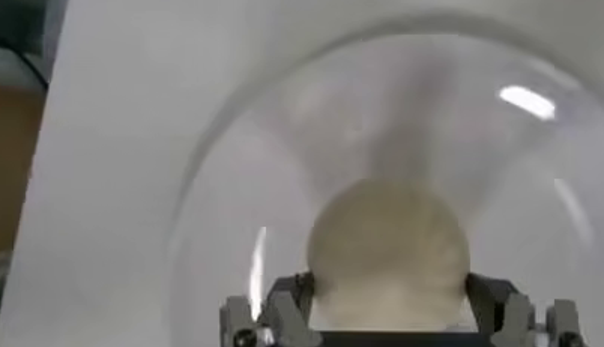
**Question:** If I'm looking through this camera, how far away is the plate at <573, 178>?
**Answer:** Roughly 11.5 in

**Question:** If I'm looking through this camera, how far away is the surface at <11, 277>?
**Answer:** Roughly 12.6 in

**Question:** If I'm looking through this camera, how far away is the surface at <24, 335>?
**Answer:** Roughly 12.6 in

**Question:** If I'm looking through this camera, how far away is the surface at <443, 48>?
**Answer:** Roughly 11.0 in

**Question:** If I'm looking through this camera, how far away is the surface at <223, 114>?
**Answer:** Roughly 12.2 in

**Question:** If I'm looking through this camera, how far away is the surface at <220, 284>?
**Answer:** Roughly 11.7 in

